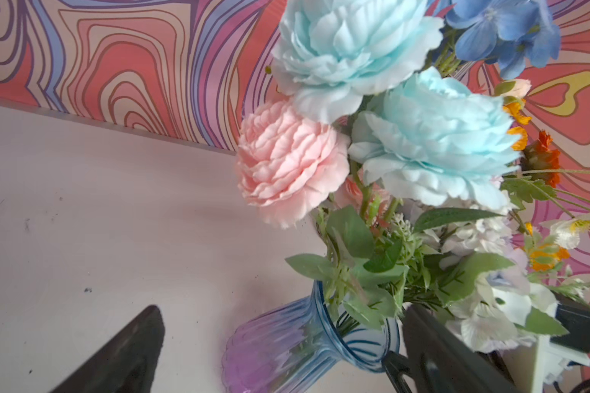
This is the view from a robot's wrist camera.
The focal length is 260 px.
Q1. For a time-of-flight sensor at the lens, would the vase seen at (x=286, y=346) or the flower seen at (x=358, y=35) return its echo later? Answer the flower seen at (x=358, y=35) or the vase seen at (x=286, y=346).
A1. the vase

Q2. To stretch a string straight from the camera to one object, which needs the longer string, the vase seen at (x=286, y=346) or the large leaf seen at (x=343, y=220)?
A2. the vase

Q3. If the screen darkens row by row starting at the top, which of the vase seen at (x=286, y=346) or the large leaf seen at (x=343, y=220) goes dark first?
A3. the large leaf

